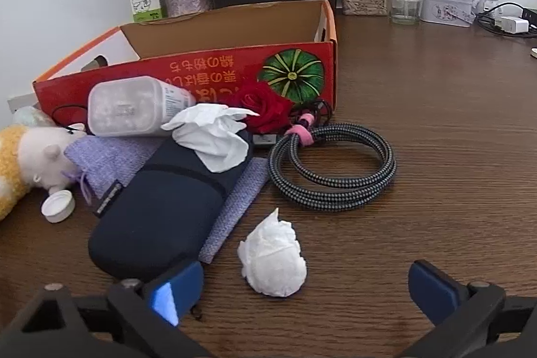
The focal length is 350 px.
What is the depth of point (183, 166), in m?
0.22
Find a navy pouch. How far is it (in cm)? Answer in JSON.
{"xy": [164, 207], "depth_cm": 19.5}
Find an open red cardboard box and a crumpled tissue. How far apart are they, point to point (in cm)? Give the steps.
Open red cardboard box: at (212, 70), depth ≈ 29.9 cm
Crumpled tissue: at (272, 262), depth ≈ 17.6 cm
Difference in the image plane ≈ 15.6 cm
Depth difference = 29.9 − 17.6 = 12.3 cm
Distance = √(difference in the image plane² + depth difference²) = √(15.6² + 12.3²) = 19.9 cm
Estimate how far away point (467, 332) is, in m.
0.07
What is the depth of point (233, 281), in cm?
19.0
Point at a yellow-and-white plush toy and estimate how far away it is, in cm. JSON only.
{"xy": [8, 169], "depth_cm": 22.8}
